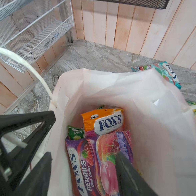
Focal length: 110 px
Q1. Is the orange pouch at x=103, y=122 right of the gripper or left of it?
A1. right

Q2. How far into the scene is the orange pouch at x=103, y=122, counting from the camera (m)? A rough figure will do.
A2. 0.25 m

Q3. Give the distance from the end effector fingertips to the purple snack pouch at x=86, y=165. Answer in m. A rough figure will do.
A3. 0.02 m

